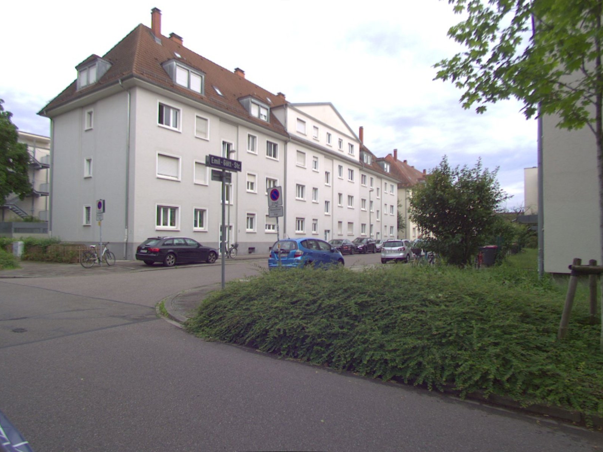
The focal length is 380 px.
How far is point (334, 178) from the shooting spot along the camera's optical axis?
41.3 metres

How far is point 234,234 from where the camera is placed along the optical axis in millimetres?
28270

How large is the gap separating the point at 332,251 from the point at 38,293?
33.3 feet

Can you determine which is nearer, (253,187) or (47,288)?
(47,288)

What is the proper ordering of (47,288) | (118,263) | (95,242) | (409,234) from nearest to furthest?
(47,288) < (118,263) < (95,242) < (409,234)

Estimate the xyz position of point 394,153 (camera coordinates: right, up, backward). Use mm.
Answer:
(17330, 13234, -70913)

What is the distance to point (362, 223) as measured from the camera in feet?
157

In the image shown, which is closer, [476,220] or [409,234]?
[476,220]

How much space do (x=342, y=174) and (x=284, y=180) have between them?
11394 millimetres

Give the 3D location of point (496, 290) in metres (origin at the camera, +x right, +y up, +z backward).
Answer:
(2.83, -0.92, -5.58)

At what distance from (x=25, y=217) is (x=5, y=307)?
36130 mm

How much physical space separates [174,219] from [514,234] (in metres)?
21.7

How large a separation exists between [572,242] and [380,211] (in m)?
43.8

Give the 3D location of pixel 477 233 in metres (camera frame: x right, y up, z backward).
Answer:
(5.84, -0.25, -12.70)

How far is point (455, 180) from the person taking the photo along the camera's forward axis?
516 inches

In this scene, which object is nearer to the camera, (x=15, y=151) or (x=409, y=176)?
(x=15, y=151)

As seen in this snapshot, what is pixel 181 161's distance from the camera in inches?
943

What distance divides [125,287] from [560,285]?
11.8 metres

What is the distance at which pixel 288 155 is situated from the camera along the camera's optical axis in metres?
34.0

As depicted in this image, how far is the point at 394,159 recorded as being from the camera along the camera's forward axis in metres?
70.8

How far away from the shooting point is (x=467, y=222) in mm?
13186

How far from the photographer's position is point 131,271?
16.7m

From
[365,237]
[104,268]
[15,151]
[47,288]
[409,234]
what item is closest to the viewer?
[47,288]
